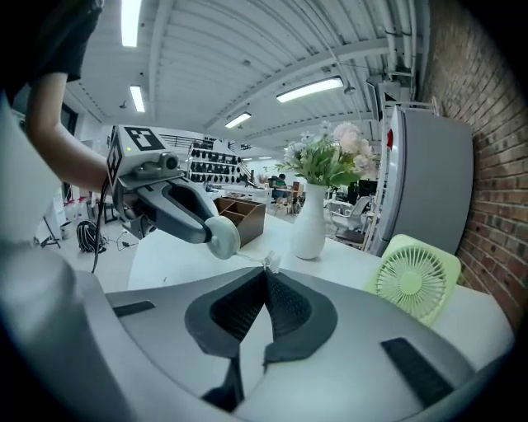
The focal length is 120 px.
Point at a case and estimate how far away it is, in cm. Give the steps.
Location: (221, 236)
Edge pixels: (221, 216), (225, 259)
Size in the image = sqrt((225 - 221)**2 + (259 - 216)**2) = 43 px
Actual size ~ 4.7 cm
Distance from the camera = focal length * actual size / size in the image = 120 * 4.7 / 43 = 13.1 cm
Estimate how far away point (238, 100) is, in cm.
246.3
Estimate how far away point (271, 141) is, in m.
4.267
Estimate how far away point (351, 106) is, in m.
2.054
